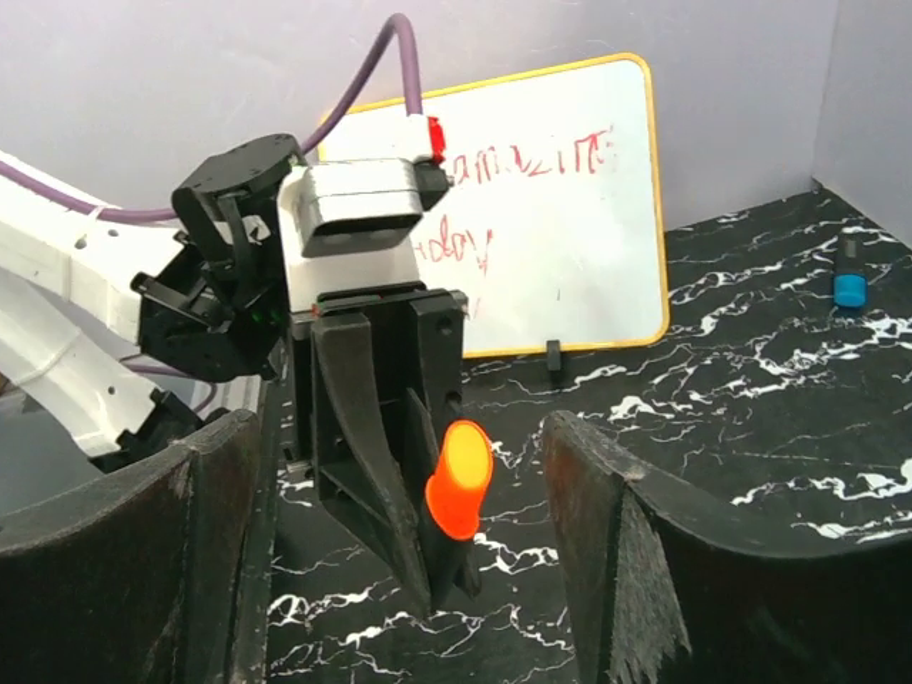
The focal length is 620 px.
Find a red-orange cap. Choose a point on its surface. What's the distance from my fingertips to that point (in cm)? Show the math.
Where the fingertips would meet: at (397, 421), depth ≈ 14.9 cm
Red-orange cap: at (456, 488), depth ≈ 19.4 cm
Ahead = object depth - fingertip depth = 19.4 - 14.9 = 4.5 cm
Right of the fingertips ≈ 1.6 cm
Down from the fingertips ≈ 2.6 cm
Distance = sqrt(ahead^2 + right^2 + down^2) = sqrt(4.5^2 + 1.6^2 + 2.6^2) = 5.4 cm
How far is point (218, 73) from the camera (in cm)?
63.9
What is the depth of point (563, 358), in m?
0.654
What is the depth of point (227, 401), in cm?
73.1
